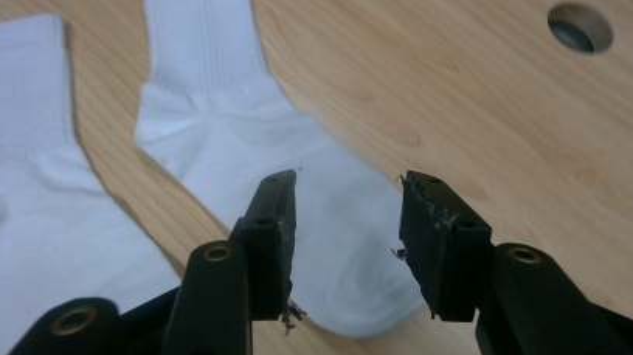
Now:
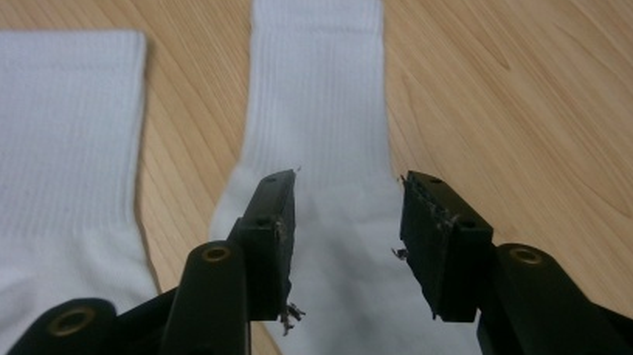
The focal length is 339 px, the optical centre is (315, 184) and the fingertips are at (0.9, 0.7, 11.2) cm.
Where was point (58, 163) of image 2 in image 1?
[7, 115]
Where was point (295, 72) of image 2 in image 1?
[183, 19]
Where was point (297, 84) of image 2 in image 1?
[185, 27]
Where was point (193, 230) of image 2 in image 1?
[124, 142]
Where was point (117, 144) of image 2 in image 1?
[52, 94]
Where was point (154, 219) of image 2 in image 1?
[92, 140]
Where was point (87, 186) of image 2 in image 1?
[34, 126]
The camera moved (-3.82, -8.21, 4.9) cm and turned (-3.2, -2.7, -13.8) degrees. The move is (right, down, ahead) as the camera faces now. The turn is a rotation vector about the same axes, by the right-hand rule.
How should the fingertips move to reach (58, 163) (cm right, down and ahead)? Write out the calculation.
In image 1: (7, 115)
Lens distortion: small
Without the rotation = (7, 115) rotated by (3.2, 2.7, 13.8) degrees = (56, 30)
Shift in y = 30 - 163 = -133 px
Pixels from centre = 30 - 184 = -154 px
Depth = (focal length * move down - pixels from centre * move ahead) / shift = (339 * (-8.21) - (-154) * 4.9) / (-133) = (-2783.19 - (-754.6)) / (-133) = -2028.59 / (-133) = 15.3 cm
Right of the camera ~ -11.8 cm
Down from the camera ~ -0.9 cm
From the fingertips = (right, down, depth) - fingertips = (-11.8, -0.9, 15.3) - (0.9, 0.7, 11.2) = (-12.7, -1.6, 4.1) cm
Between the fingers? no
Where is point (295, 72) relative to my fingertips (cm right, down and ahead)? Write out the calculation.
In image 1: (183, 19)
Lens distortion: small
Without the rotation = (183, 19) rotated by (3.2, 2.7, 13.8) degrees = (243, -28)
Shift in y = -28 - 72 = -100 px
Pixels from centre = -28 - 184 = -212 px
Depth = (focal length * move down - pixels from centre * move ahead) / shift = (339 * (-8.21) - (-212) * 4.9) / (-100) = (-2783.19 - (-1038.8)) / (-100) = -1744.39 / (-100) = 17.4 cm
Right of the camera = (x - centre x) * depth / focal length = (295 - 315) * 17.4 / 339 = -1.0 cm
Down from the camera = (y - centre y) * depth / focal length = (72 - 184) * 17.4 / 339 = -5.7 cm
From the fingertips = (right, down, depth) - fingertips = (-1.0, -5.7, 17.4) - (0.9, 0.7, 11.2) = (-1.9, -6.4, 6.2) cm
Between the fingers? no
